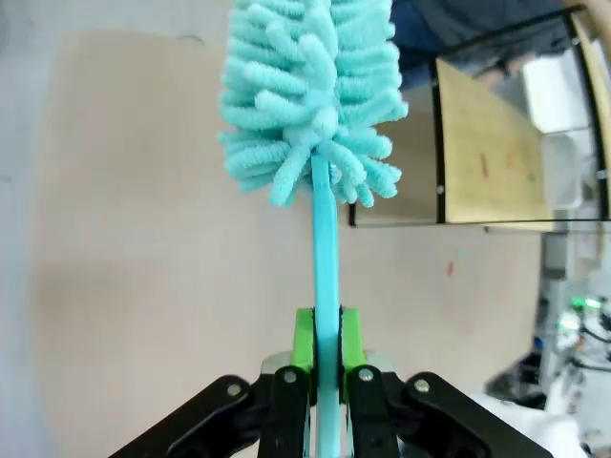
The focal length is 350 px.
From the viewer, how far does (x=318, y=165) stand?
12.9 centimetres

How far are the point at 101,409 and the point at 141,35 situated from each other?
0.434m

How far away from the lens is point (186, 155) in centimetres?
36.7

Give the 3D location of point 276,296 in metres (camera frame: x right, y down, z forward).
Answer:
(-0.037, 0.078, 0.428)

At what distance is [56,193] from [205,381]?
0.890ft

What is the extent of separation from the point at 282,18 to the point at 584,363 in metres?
2.849

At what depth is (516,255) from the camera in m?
0.800

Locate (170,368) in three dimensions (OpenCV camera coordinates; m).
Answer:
(-0.155, 0.154, 0.355)

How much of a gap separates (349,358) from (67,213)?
324 mm

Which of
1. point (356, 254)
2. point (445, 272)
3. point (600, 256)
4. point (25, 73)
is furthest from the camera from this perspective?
point (600, 256)

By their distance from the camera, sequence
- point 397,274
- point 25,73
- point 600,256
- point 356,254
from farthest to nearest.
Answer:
point 600,256 > point 397,274 > point 356,254 > point 25,73

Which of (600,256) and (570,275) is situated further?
(600,256)

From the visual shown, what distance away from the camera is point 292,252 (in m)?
0.440

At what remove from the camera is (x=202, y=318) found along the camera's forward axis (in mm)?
377

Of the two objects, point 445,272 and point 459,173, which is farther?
point 445,272

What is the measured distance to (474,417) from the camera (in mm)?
80

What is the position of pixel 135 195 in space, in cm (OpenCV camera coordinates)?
(-18.2, -4.2, 33.7)

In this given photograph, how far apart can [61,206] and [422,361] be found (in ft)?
2.010

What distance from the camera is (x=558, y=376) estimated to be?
157.1cm

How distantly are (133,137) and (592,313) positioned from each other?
2681 millimetres

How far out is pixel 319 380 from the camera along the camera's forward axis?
0.127 m

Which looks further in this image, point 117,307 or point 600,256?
point 600,256

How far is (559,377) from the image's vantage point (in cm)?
156.5
